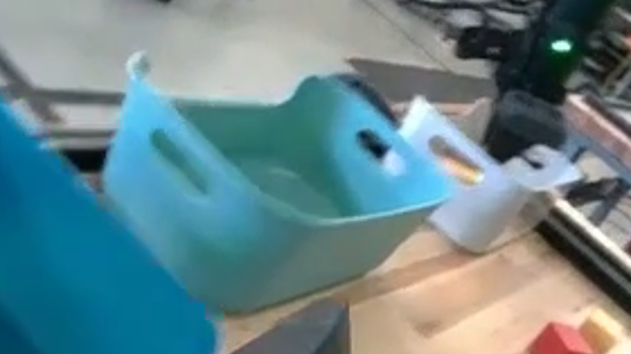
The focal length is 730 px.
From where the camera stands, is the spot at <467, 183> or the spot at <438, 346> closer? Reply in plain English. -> I'd say the spot at <438, 346>.
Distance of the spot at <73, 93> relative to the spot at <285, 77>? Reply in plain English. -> About 1146 millimeters.
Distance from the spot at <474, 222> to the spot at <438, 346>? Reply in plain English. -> Roughly 163 millimeters.
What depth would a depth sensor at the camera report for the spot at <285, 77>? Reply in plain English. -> Depth: 3310 millimeters.
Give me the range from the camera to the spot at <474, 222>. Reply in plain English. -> It's 608 millimeters away.
